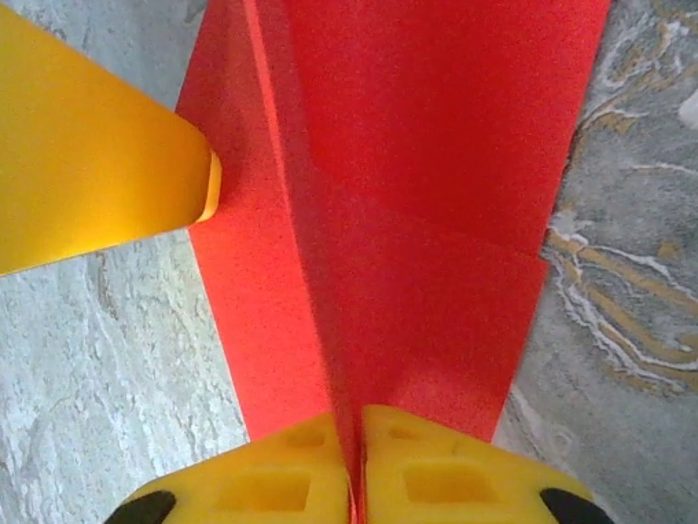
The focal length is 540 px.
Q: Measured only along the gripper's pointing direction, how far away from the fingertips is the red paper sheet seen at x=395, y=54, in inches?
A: 1.6 in
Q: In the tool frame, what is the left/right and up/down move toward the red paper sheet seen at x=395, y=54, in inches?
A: right 0.3 in, then up 2.3 in
